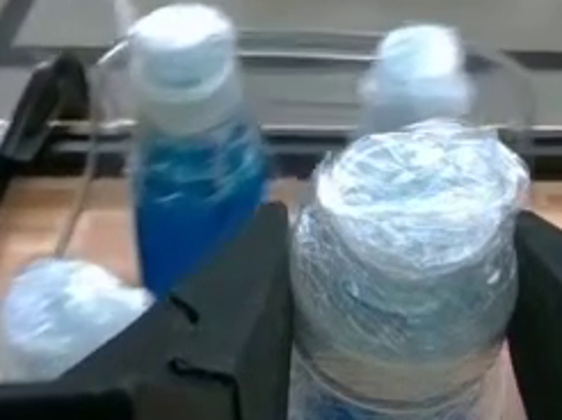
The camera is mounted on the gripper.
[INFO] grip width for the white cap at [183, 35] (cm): 2.9
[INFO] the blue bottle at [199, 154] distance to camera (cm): 21.7
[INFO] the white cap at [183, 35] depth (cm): 20.3
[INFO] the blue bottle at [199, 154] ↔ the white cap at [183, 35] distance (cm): 3.6
